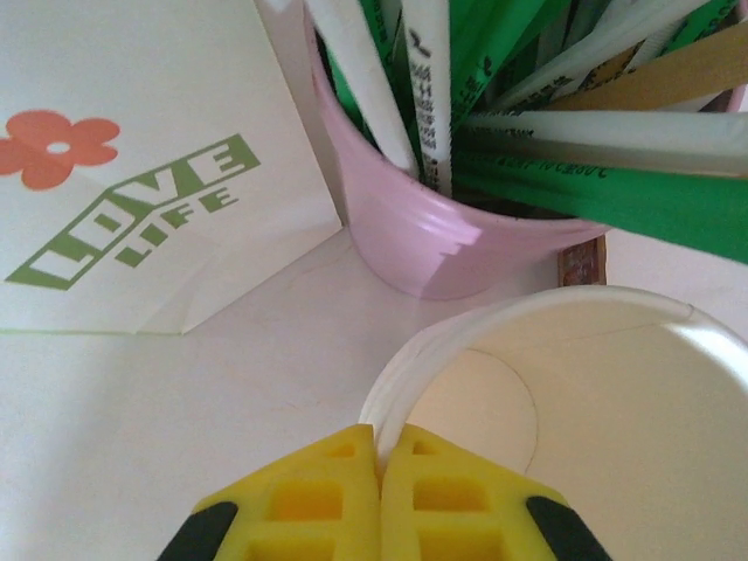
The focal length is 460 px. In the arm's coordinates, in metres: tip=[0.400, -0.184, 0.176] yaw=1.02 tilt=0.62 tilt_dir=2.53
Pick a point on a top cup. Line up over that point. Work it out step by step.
Top cup: pixel (561, 397)
Spot straight below the gripper: (371, 393)
Gap right in the picture: about 0.060 m
Gap up in the picture: about 0.005 m
Picture right, in the arm's axes = (cos(yaw), sin(yaw)) = (cos(1.02), sin(1.02)) = (0.523, 0.852)
Picture up, in the arm's axes = (-sin(yaw), cos(yaw)) = (-0.852, 0.523)
Move = gap right * picture right + gap up * picture up = 0.060 * (0.523, 0.852) + 0.005 * (-0.852, 0.523) = (0.027, 0.054) m
Goal = tip + move = (0.400, -0.184) + (0.027, 0.054) = (0.427, -0.130) m
Length of the move = sqrt(0.027^2 + 0.054^2) = 0.060 m
Lined up before the move (within 0.02 m)? 0.060 >= 0.02, so no
